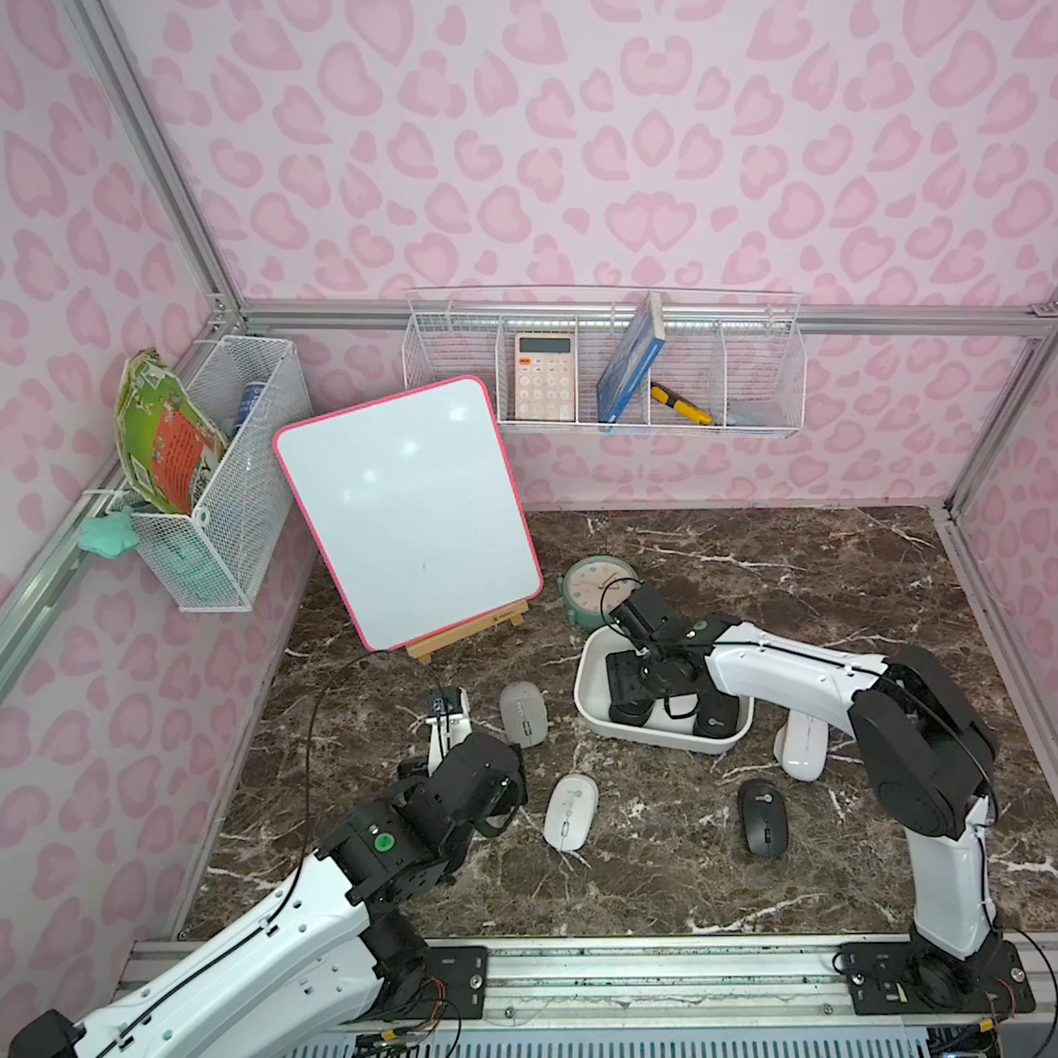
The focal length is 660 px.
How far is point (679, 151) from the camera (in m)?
0.832
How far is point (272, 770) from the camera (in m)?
0.921
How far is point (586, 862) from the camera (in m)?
0.836
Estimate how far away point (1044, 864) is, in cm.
83.3
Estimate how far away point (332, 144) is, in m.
0.818
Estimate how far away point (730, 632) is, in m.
0.688
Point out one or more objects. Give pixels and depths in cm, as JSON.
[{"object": "glossy white mouse", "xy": [802, 755], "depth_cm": 90.2}, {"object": "black ribbed mouse", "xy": [763, 808], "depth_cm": 85.5}, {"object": "green red packet", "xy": [169, 451], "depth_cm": 76.2}, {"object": "blue book", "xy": [643, 344], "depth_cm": 88.1}, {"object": "white wire shelf back", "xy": [580, 358], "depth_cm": 101.2}, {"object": "wooden whiteboard stand", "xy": [423, 647], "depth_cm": 98.3}]
